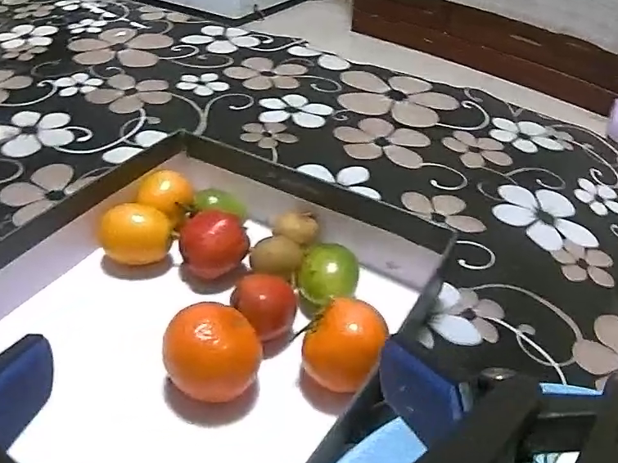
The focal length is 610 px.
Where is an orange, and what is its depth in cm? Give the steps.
Position in the image: (213, 352)
Edge pixels: (196, 402), (225, 305)
Size in the image = √((225 − 196)² + (402 − 305)²) = 101 px
Physical size ≈ 4.1 cm
Distance from the camera = focal length × physical size / size in the image = 610 × 4.1 / 101 = 24.8 cm
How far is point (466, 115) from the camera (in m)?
0.48
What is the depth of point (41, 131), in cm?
45.3
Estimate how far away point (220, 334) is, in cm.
23.6
